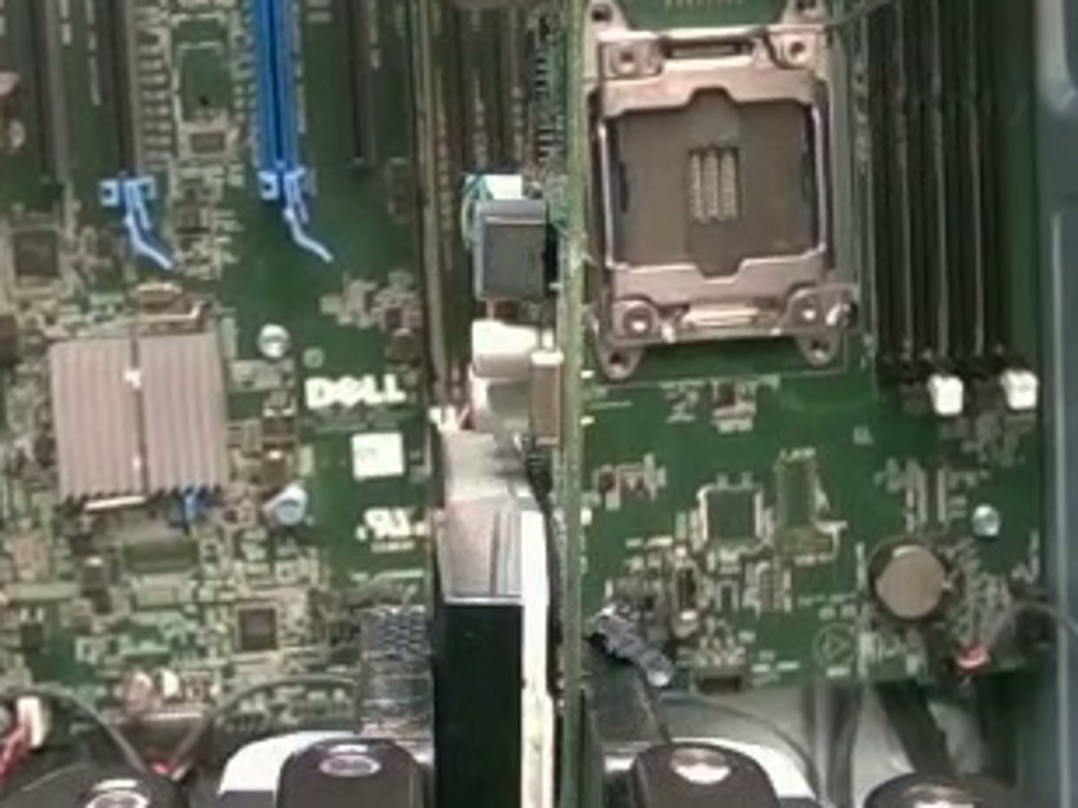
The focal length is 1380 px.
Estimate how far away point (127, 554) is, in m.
0.37
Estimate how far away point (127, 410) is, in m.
0.37
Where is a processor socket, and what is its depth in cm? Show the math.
Location: (722, 187)
Edge pixels: (713, 30), (728, 338)
Apparent span = √((728 − 713)² + (338 − 30)²) = 308 px
Physical span ≈ 8.3 cm
Distance from the camera = focal length × physical span / apparent span = 1380 × 8.3 / 308 = 37.2 cm
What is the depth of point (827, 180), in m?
0.37
